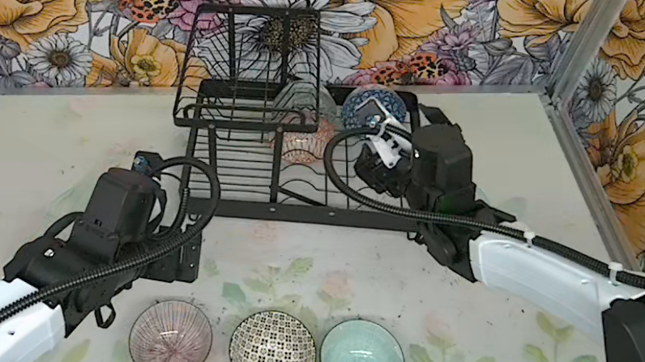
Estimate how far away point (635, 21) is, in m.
1.050
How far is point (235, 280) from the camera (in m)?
0.976
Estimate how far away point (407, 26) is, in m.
1.163
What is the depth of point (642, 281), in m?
0.509
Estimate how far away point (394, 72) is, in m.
1.255
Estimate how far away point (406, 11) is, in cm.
113.9
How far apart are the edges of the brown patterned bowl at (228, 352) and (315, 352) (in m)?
0.122
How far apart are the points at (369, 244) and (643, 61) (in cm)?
55.5
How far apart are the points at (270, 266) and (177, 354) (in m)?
0.205
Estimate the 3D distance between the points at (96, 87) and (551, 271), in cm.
95.8
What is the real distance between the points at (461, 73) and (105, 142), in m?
0.728
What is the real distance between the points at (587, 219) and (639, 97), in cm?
22.4
